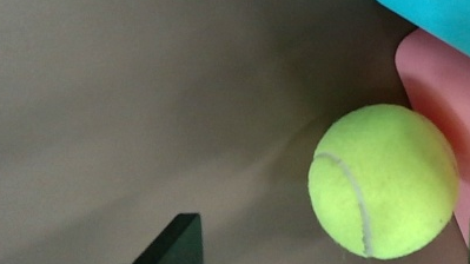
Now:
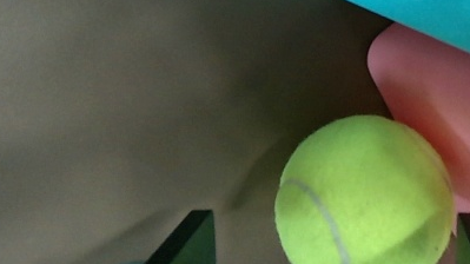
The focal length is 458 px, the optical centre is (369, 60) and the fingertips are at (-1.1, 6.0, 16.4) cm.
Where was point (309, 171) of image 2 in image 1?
[341, 147]
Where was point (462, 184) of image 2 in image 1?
[466, 172]
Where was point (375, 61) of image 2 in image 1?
[401, 57]
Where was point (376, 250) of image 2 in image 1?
[392, 216]
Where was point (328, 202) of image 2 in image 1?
[356, 174]
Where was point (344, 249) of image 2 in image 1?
[366, 213]
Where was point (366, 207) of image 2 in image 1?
[387, 181]
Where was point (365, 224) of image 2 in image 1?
[385, 194]
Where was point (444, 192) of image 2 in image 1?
[451, 176]
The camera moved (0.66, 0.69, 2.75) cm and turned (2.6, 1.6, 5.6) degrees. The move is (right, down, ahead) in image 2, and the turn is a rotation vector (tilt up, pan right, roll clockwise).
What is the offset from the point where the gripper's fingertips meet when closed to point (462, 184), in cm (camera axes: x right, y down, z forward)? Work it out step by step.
Match in image 1: (466, 172)
Lens distortion: small
Corrected for the turn = (466, 172) rotated by (-2.6, -1.6, -5.6) degrees = (465, 184)
Parallax in x = 465 - 462 = 3 px, too small to triangulate
Depth ~ 18.8 cm
Right of the camera = (x - centre x) * depth / focal length = (462 - 369) * 18.8 / 458 = 3.8 cm
Down from the camera = (y - centre y) * depth / focal length = (184 - 60) * 18.8 / 458 = 5.1 cm
From the fingertips = (right, down, depth) - fingertips = (3.8, 5.1, 18.8) - (-1.1, 6.0, 16.4) = (4.9, -0.9, 2.4) cm
If I closed now, would that point be between the fingertips? no
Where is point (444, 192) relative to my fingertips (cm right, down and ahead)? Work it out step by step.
Match in image 1: (451, 176)
Lens distortion: small
Corrected for the turn = (451, 176) rotated by (-2.6, -1.6, -5.6) degrees = (451, 190)
Parallax in x = 451 - 444 = 7 px, too small to triangulate
Depth ~ 16.3 cm
Right of the camera = (x - centre x) * depth / focal length = (444 - 369) * 16.3 / 458 = 2.7 cm
Down from the camera = (y - centre y) * depth / focal length = (192 - 60) * 16.3 / 458 = 4.7 cm
From the fingertips = (right, down, depth) - fingertips = (2.7, 4.7, 16.3) - (-1.1, 6.0, 16.4) = (3.8, -1.3, -0.1) cm
If I closed now, would that point be between the fingertips? maybe
